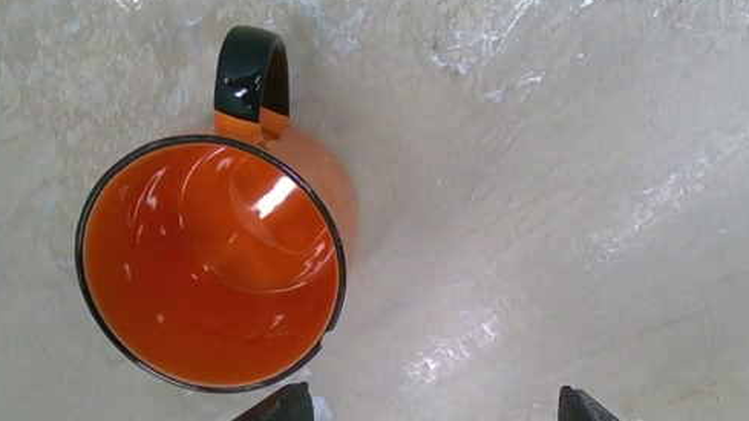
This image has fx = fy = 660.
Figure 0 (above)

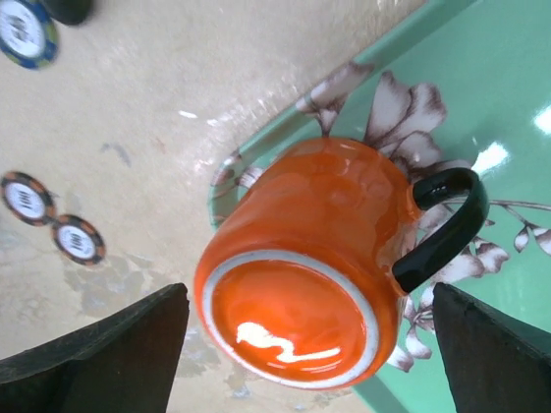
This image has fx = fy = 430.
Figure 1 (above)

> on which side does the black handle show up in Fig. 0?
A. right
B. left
B
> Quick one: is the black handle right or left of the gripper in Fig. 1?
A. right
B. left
A
